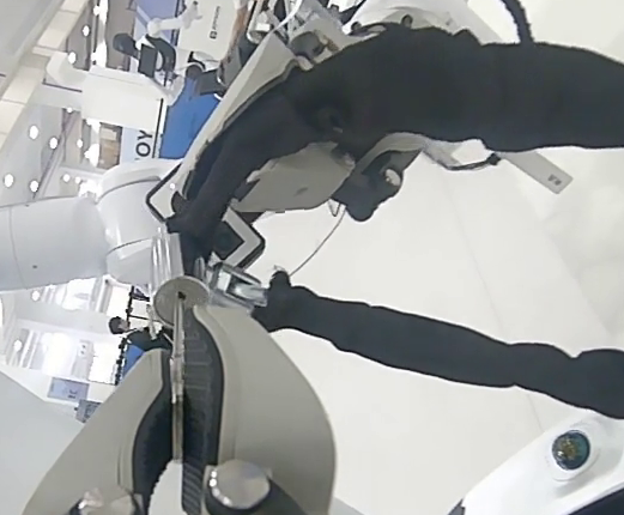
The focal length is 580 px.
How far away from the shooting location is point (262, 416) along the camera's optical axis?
0.099m

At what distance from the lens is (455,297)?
1780mm

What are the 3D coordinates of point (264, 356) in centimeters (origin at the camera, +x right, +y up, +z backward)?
(-0.8, -1.8, -10.8)

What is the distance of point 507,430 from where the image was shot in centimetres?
136.4

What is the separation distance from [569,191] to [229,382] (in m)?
0.444

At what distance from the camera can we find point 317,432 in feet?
0.324

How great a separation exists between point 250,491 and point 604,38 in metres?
0.510

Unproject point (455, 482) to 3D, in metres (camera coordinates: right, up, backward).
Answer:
(0.346, -0.532, -1.440)

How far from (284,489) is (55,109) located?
6677mm

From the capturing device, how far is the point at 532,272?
1.538 meters

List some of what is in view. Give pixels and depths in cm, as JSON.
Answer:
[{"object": "thin flat key", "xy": [175, 379], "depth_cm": 11.2}]

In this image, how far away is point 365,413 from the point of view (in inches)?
77.64

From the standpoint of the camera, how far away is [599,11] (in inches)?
20.39

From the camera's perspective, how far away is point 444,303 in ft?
5.942
